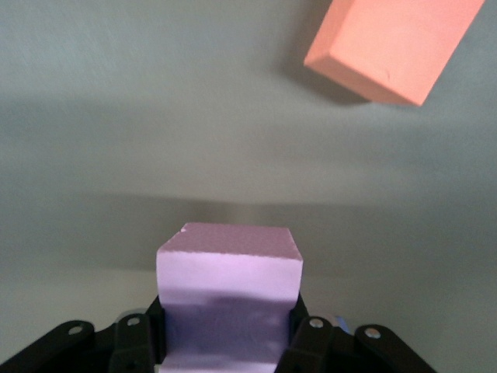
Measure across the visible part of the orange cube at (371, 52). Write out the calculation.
Actual span: about 8.4 cm
Endpoints: (307, 52), (453, 52)
Span in the image = 453 - 307 = 146 px
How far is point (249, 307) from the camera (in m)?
0.123
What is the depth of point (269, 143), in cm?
22.6
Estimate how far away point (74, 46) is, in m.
0.200
